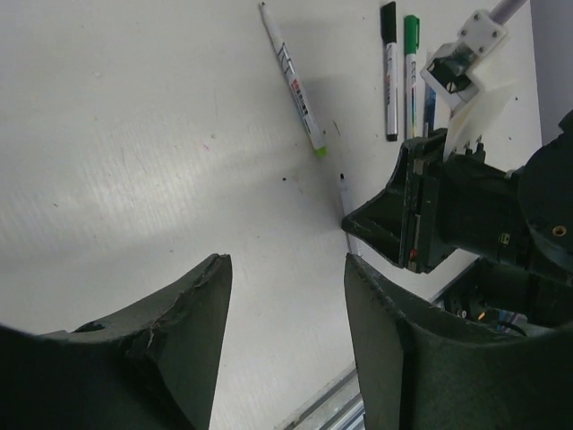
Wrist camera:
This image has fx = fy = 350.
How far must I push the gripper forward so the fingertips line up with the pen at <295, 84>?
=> Around 19.0 cm
